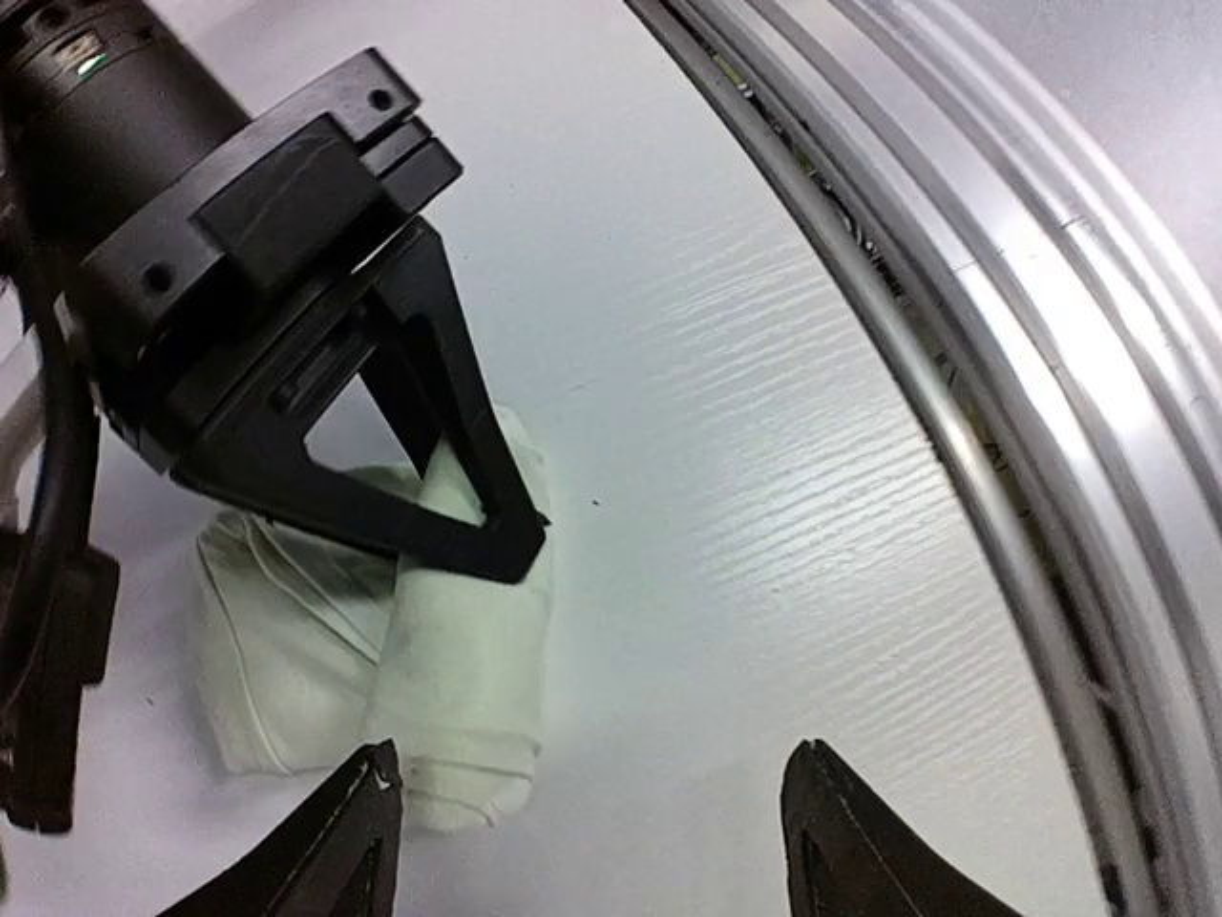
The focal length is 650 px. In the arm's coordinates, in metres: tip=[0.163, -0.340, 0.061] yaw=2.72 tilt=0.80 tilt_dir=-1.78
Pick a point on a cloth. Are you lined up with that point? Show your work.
Cloth: pixel (333, 648)
Where the gripper would land if lowered straight down: (644, 739)
Offset right in the image ≈ -0.077 m
Offset up in the image ≈ 0.019 m
Image right, in the arm's axes = (cos(yaw), sin(yaw)) = (cos(2.72), sin(2.72)) = (-0.912, 0.409)
Image up, in the arm's axes = (-sin(yaw), cos(yaw)) = (-0.409, -0.912)
Move = offset right * image right + offset up * image up = -0.077 * (-0.912, 0.409) + 0.019 * (-0.409, -0.912) = (0.062, -0.049) m
New position = tip + move = (0.163, -0.340) + (0.062, -0.049) = (0.225, -0.389) m
Length of the move = sqrt(0.062^2 + (-0.049)^2) = 0.079 m
Lined up (within 0.02 m)? 0.079 >= 0.02, so no
